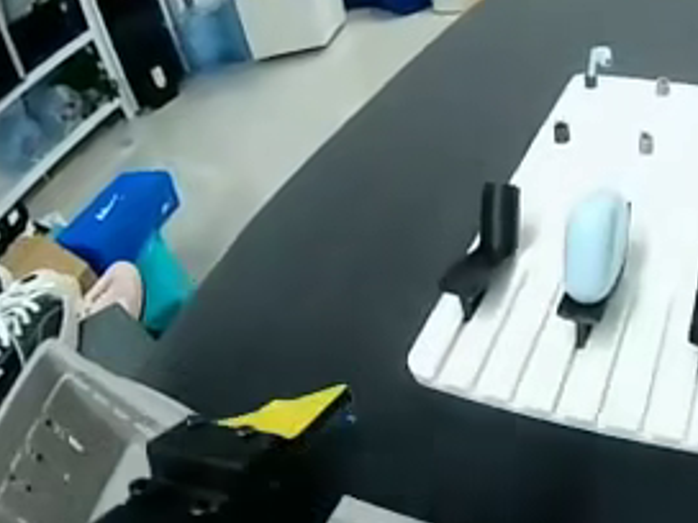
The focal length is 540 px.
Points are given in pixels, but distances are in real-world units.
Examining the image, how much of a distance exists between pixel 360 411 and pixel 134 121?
305.1cm

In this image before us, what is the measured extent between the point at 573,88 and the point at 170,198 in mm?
1200

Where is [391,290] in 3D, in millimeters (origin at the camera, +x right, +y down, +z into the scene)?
(25, 17, 319)

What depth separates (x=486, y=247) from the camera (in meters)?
0.276

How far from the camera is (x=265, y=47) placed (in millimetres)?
2769

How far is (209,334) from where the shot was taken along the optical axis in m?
0.348

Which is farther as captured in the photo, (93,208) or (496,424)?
(93,208)

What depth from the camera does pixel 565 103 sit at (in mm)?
378

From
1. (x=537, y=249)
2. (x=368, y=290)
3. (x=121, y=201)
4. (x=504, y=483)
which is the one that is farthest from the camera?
(x=121, y=201)

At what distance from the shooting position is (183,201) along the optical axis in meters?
2.073

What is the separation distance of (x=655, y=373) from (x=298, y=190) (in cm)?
29.5

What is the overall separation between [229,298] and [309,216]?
8.5 centimetres

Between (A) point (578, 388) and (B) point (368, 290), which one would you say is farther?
(B) point (368, 290)

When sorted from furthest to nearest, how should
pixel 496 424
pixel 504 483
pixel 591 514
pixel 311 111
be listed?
pixel 311 111, pixel 496 424, pixel 504 483, pixel 591 514

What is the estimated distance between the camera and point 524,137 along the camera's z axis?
0.378m

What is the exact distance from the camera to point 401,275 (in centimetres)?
32.4

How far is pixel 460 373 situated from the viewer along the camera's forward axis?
253mm

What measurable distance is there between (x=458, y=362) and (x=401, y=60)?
2.296 metres

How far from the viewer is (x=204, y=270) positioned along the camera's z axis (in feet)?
5.633

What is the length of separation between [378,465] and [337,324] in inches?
3.69

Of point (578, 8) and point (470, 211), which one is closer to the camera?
point (470, 211)

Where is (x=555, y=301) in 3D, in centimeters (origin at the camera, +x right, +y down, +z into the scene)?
(10.4, 2.1, 26.2)

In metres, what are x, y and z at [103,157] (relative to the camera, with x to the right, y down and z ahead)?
(-1.377, -0.487, 2.708)
